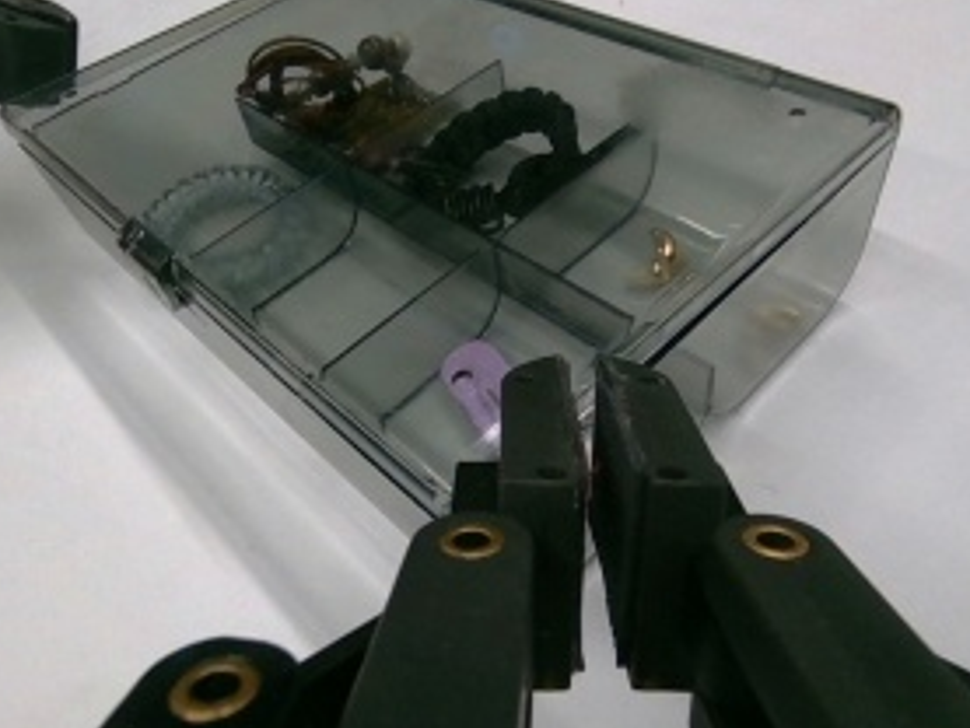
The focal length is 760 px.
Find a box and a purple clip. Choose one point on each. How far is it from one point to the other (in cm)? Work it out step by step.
Box: pixel (656, 173), depth ~ 20.9 cm
Purple clip: pixel (474, 369), depth ~ 18.2 cm
Gap in the image plane ~ 7.3 cm
Depth gap = 20.9 - 18.2 = 2.7 cm
Straight-line distance = sqrt(gap in the image plane**2 + depth gap**2) = sqrt(7.3**2 + 2.7**2) = 7.8 cm
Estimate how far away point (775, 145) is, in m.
0.179
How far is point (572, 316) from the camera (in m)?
0.173
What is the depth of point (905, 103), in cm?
23.1
